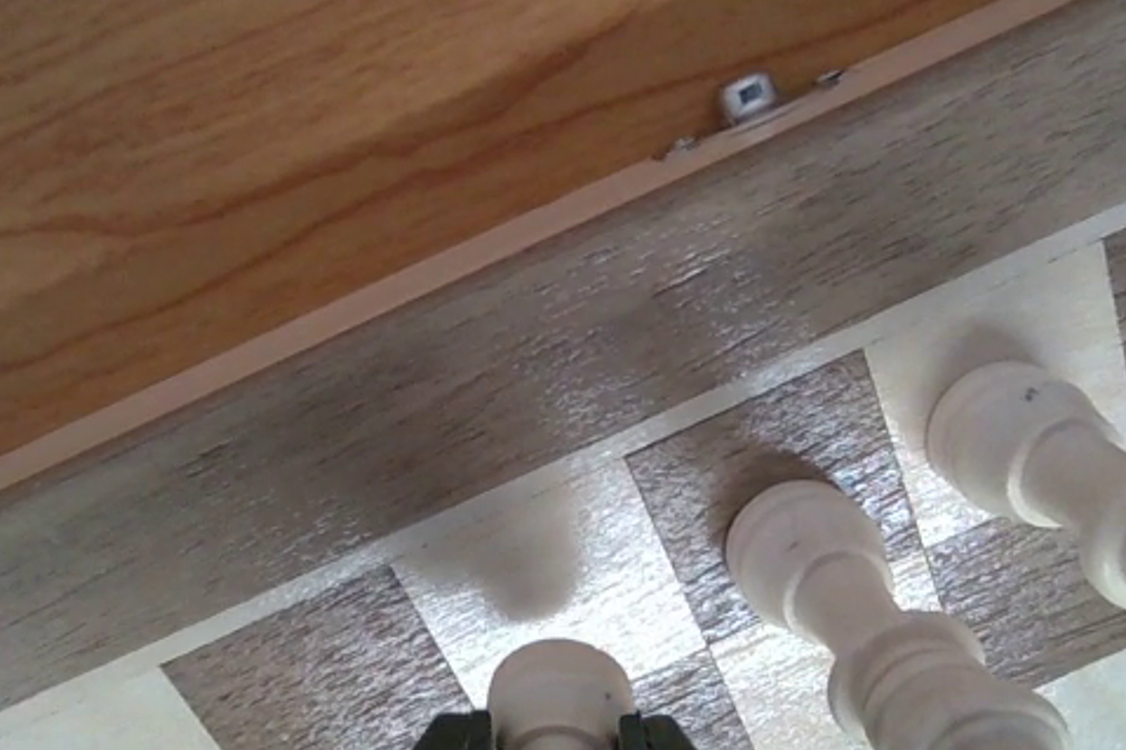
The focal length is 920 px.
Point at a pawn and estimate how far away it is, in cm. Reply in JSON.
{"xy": [969, 744], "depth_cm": 7.2}
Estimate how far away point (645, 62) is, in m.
0.12
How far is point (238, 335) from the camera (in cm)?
12.1
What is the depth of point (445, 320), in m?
0.10
